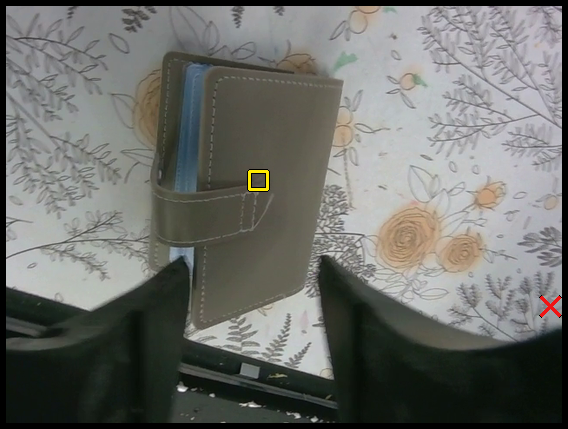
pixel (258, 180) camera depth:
148 millimeters.
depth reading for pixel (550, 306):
282 millimeters.
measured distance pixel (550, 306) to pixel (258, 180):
255 millimeters.
